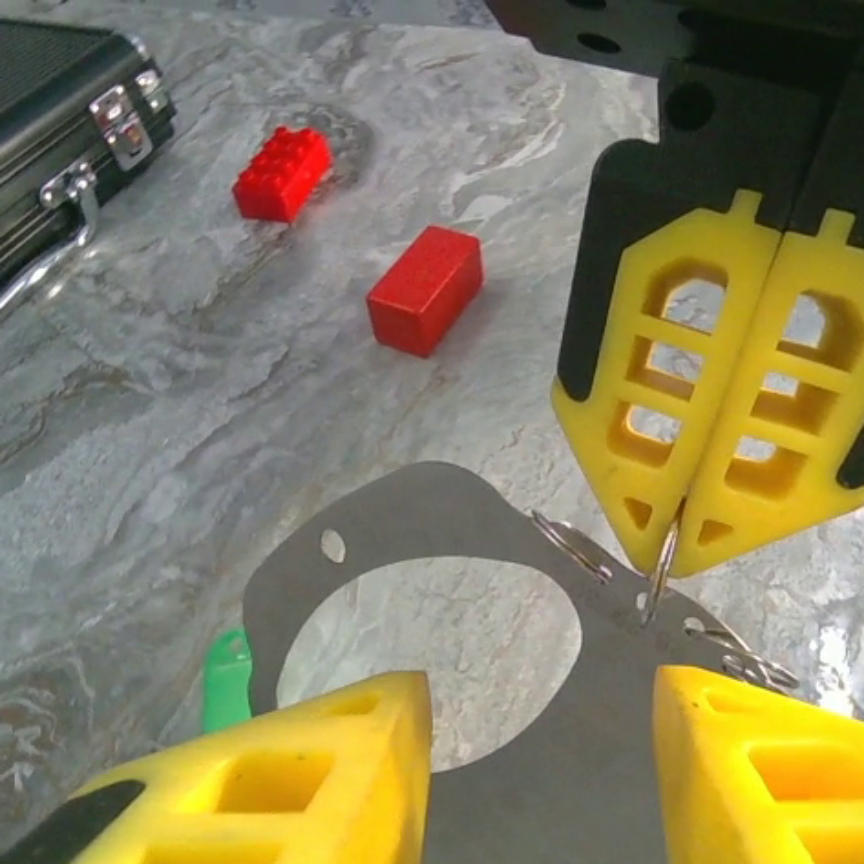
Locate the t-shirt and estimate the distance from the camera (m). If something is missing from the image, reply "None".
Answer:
None
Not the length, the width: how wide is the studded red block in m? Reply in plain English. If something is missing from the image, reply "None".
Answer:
It's about 0.036 meters across.
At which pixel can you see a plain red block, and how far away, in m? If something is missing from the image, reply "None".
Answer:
(x=424, y=287), 0.332 meters
